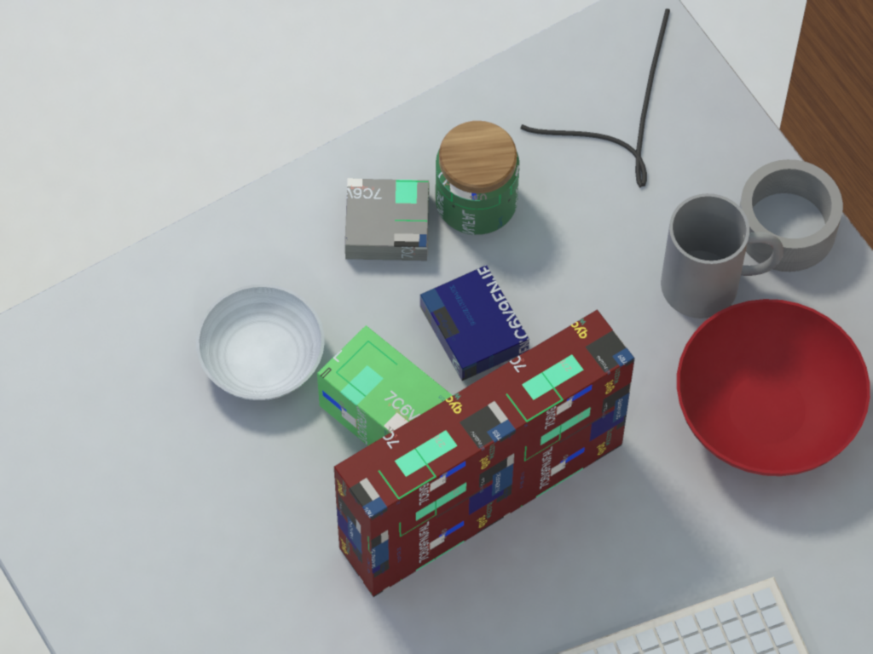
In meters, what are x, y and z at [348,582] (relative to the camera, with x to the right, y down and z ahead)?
(-0.080, 0.232, 2.677)

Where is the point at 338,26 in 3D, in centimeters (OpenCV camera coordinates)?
(-13.0, -39.8, 390.6)

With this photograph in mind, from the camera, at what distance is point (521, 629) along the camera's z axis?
265.7 centimetres

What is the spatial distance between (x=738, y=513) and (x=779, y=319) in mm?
190

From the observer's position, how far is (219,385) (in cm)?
272.8

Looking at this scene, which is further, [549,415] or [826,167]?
[826,167]

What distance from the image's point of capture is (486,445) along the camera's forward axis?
253.5 centimetres

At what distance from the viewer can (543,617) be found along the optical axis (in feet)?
8.734

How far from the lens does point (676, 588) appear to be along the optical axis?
2.675m

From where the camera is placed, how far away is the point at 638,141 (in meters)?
2.880

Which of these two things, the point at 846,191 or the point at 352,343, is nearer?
the point at 352,343

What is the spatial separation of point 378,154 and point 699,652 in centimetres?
59.7

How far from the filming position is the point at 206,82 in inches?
152.25

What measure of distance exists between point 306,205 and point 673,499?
462 millimetres

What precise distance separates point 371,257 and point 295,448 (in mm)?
210

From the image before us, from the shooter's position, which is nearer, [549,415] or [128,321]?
[549,415]

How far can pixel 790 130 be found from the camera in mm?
3480
